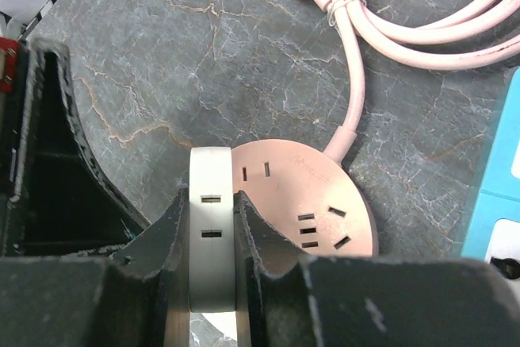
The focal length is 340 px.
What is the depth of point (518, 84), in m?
0.130
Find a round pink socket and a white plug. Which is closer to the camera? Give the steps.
Round pink socket: at (303, 192), depth ≈ 16.5 cm
White plug: at (210, 174), depth ≈ 12.9 cm
Compare the depths: 12.9 < 16.5
Closer: white plug
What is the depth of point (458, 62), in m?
0.153
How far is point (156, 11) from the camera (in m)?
0.283
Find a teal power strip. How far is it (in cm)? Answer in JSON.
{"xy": [518, 181], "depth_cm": 12.4}
